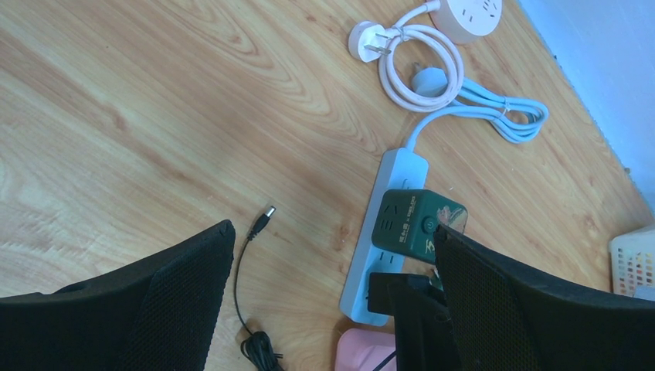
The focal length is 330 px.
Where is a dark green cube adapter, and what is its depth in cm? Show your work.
Location: (415, 209)
Opposite edges: (410, 256), (429, 191)
Size in pixels = sqrt((429 - 410)^2 + (256 - 191)^2) = 68 px
True size ≈ 5.5 cm
Distance from the camera = focal length * true size / size in pixels = 330 * 5.5 / 68 = 26.7 cm
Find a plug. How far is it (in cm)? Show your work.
Location: (367, 38)
Opposite edges: (348, 41), (386, 41)
Size in pixels = 386 - 348 = 38 px
True size ≈ 3.8 cm
Distance from the camera = focal length * true size / size in pixels = 330 * 3.8 / 38 = 33.0 cm
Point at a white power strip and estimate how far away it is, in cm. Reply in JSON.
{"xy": [403, 165], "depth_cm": 33.5}
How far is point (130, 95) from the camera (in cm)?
24.4
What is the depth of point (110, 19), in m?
0.238
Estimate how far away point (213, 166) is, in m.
0.272
